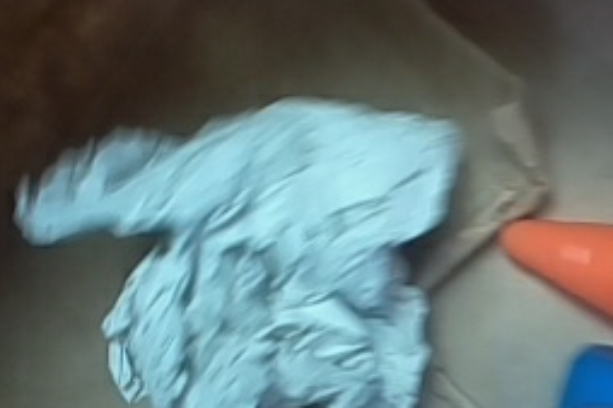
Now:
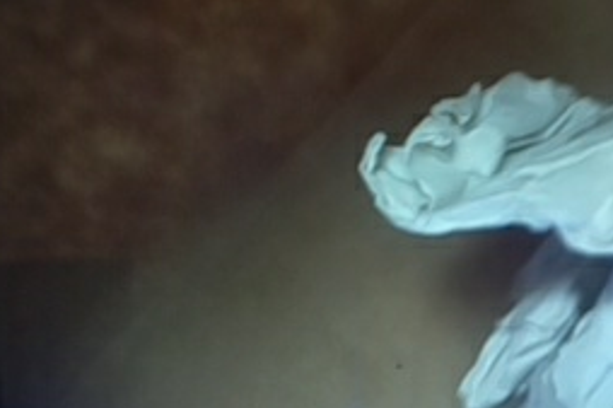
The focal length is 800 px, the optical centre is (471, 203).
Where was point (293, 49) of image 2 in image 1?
[17, 122]
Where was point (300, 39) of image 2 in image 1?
[21, 115]
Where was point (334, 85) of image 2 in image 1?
[50, 142]
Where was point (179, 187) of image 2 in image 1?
out of view
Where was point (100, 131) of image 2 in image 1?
out of view
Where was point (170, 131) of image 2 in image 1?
out of view
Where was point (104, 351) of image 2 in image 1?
out of view
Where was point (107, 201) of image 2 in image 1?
out of view
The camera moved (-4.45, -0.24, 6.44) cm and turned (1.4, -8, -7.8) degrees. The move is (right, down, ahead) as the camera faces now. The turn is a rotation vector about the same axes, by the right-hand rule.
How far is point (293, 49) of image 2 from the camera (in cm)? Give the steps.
Match in image 1: (17, 122)
Lens distortion: too large to triangulate
Depth ≈ 11.7 cm
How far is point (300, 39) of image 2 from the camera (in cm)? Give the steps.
Match in image 1: (21, 115)
Lens distortion: too large to triangulate
Depth ≈ 11.7 cm
